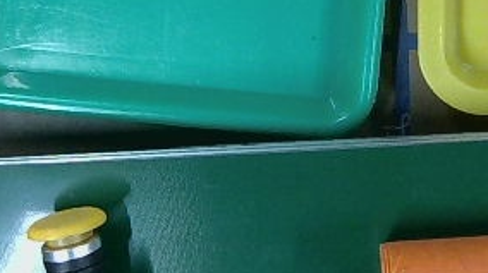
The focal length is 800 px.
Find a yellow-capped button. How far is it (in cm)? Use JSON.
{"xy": [73, 224], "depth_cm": 39.8}
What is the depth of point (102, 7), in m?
0.471
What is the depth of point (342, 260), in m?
0.410
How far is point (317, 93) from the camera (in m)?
0.468
